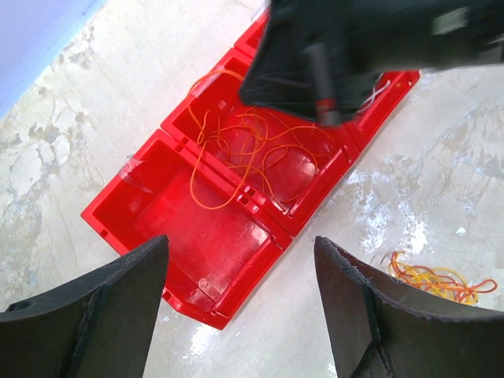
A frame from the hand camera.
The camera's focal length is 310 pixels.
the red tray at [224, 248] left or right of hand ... Left
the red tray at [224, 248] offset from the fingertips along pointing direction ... 10.9cm
